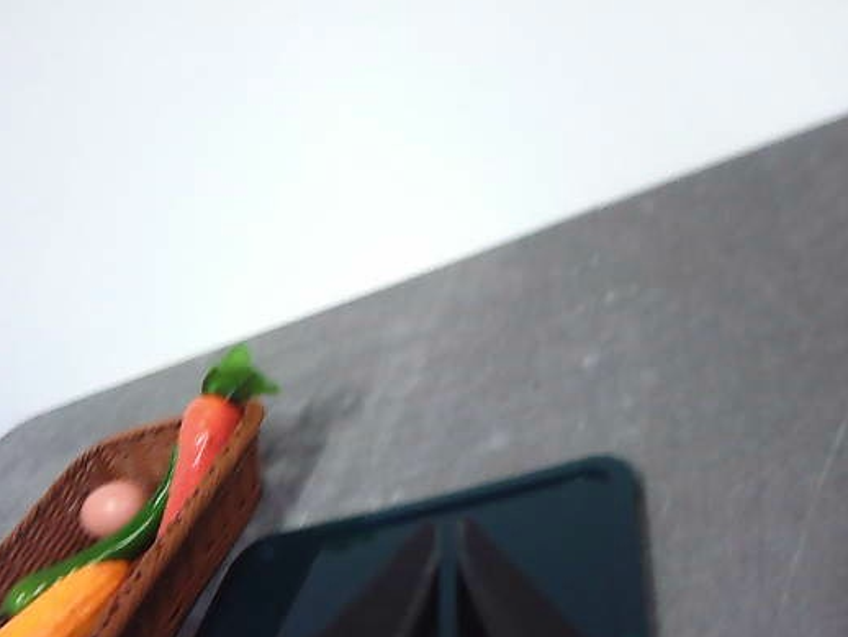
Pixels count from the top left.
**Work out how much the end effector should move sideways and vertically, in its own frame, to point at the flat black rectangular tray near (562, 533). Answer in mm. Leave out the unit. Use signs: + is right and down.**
60, 144

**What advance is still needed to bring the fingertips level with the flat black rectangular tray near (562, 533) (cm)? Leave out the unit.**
21.5

